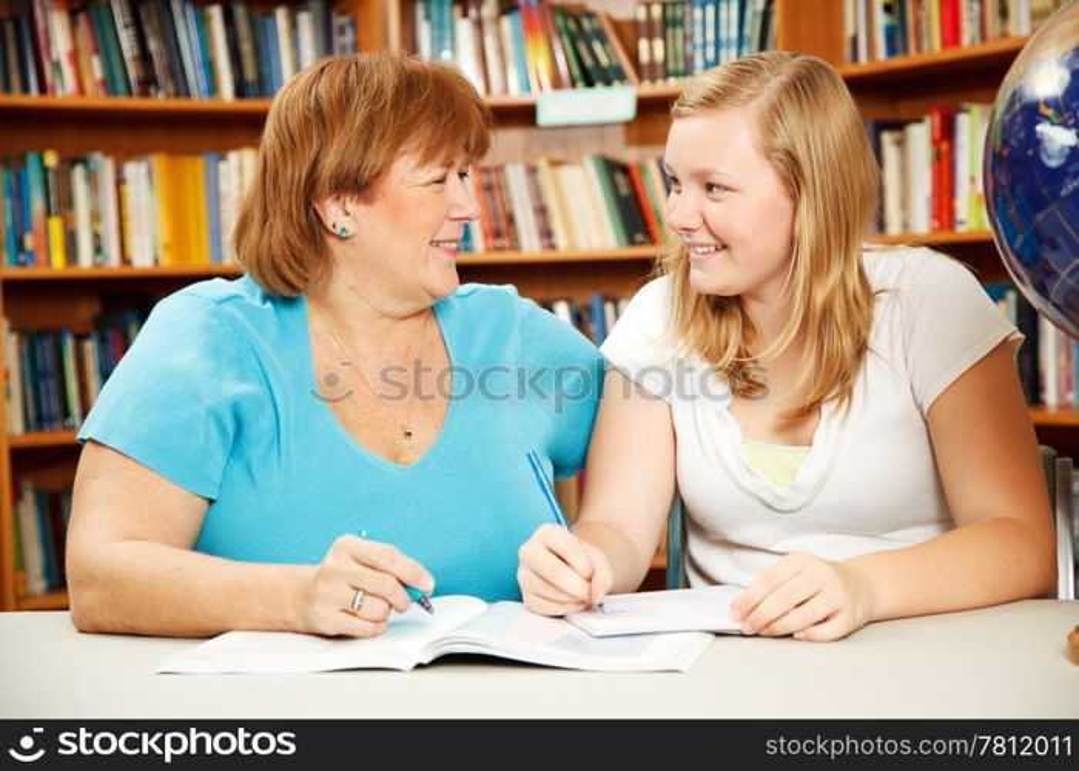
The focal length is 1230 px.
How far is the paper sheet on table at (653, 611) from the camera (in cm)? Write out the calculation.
Edges: (567, 616), (733, 611)
Actual size ≈ 16.5 cm
Apparent size = √((733 − 567)² + (616 − 611)²) = 166 px
Depth = focal length × actual size / apparent size = 1230 × 16.5 / 166 = 122.3 cm
